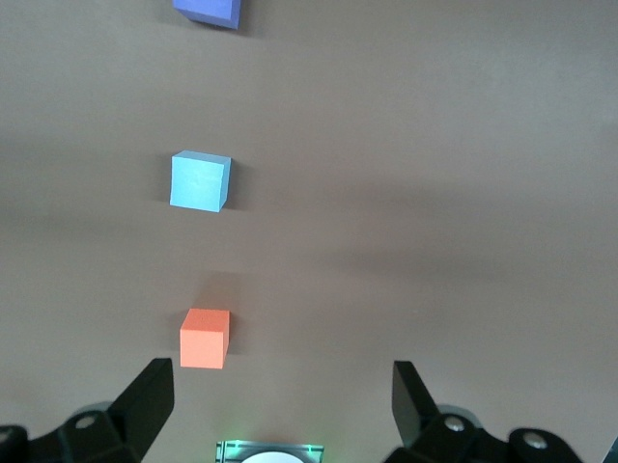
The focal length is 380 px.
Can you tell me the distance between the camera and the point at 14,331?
566 mm

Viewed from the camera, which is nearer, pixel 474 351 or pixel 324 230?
pixel 324 230

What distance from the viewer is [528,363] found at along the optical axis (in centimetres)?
65.3

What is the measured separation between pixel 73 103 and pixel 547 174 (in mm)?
647

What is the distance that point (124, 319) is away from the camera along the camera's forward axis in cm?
57.2

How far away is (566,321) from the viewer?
626 millimetres

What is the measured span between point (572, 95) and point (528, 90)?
0.06m

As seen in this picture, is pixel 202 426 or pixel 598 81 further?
pixel 202 426

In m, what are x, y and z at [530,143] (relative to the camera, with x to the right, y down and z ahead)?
(0.306, -0.126, 0.518)

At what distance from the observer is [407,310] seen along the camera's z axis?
0.60m

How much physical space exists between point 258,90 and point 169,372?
40.1 centimetres

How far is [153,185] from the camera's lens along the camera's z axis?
0.51m

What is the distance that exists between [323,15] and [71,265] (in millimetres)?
485

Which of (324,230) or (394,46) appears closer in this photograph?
(394,46)

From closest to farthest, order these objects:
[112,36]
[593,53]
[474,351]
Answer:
[112,36] < [593,53] < [474,351]

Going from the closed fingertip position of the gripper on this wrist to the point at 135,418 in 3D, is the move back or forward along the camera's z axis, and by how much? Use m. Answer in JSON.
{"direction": "back", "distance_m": 0.047}

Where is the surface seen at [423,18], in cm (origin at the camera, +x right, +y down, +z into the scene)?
(13.8, -26.4, 45.5)

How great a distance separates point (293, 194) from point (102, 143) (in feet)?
0.84

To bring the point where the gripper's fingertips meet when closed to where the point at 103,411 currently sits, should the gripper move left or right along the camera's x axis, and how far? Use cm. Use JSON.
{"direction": "left", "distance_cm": 5.2}

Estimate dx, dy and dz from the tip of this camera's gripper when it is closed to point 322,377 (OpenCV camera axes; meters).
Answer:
(0.029, 0.187, 0.471)

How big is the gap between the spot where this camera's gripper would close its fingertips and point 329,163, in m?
0.38

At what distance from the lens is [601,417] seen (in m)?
0.71

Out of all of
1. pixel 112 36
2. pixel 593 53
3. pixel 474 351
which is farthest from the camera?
pixel 474 351

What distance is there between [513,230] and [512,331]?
7.32 inches

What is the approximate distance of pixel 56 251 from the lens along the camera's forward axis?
52.8cm

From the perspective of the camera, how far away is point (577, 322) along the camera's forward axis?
2.063 ft

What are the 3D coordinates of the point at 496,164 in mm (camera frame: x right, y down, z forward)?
(262, -97, 525)
